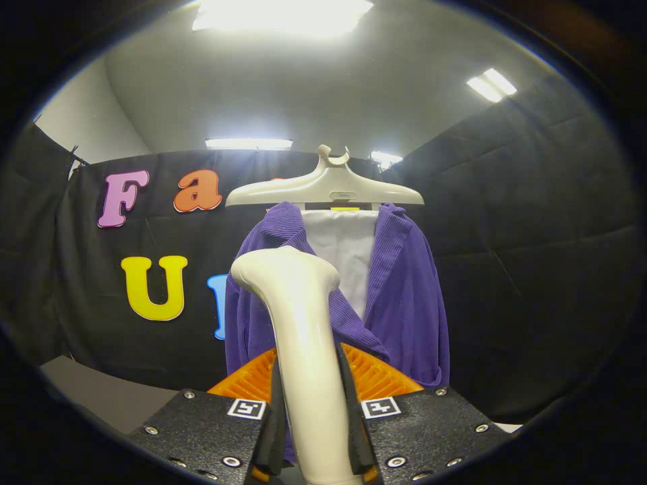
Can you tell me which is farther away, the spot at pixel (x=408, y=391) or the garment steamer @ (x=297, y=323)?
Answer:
The garment steamer @ (x=297, y=323).
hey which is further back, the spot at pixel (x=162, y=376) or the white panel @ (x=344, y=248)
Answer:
The spot at pixel (x=162, y=376).
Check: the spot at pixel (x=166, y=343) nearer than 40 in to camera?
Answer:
Yes.
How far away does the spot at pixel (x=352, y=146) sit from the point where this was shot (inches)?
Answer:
~115.4 in.
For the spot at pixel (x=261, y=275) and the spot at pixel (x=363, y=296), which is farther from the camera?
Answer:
The spot at pixel (x=363, y=296).
